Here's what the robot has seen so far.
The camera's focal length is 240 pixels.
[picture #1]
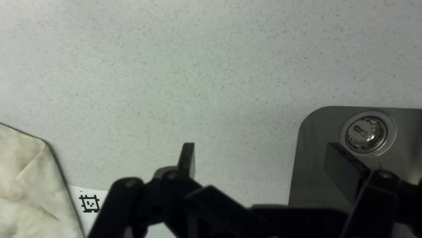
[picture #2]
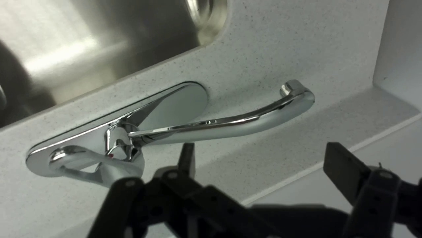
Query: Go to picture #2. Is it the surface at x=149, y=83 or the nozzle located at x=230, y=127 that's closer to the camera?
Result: the nozzle located at x=230, y=127
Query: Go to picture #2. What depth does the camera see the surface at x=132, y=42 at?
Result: 16.0 in
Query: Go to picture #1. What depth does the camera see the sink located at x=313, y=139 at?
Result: 15.0 in
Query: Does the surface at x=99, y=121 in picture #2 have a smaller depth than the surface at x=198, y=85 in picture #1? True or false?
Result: true
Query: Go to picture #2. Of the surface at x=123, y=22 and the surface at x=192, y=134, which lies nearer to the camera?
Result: the surface at x=192, y=134
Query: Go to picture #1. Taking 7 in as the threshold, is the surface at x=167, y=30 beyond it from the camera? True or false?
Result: true
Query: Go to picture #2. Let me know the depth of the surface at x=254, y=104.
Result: 15.3 in
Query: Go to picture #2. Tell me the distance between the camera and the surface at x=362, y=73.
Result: 17.1 in
